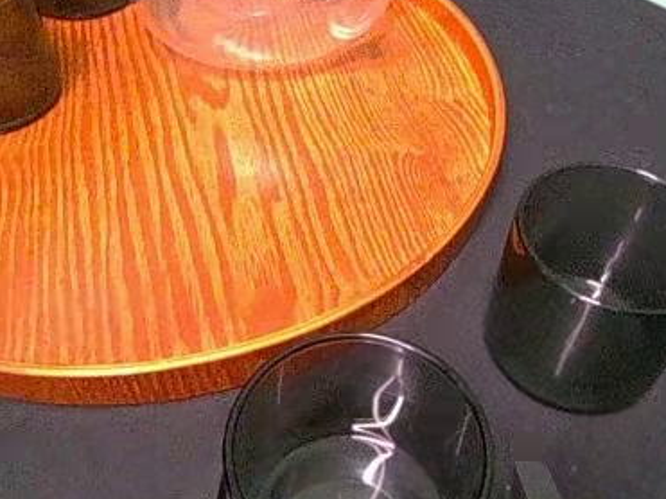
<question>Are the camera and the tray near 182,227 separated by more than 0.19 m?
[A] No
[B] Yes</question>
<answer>[B]</answer>
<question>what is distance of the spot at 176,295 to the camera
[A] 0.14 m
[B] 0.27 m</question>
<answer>[B]</answer>
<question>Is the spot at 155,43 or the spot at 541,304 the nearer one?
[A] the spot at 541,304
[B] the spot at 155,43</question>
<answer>[A]</answer>
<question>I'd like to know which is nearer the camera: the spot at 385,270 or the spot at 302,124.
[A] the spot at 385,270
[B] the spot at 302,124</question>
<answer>[A]</answer>
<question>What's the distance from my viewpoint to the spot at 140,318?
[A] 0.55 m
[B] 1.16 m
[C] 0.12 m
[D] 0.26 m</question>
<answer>[D]</answer>
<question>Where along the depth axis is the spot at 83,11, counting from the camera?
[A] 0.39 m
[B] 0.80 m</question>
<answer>[A]</answer>
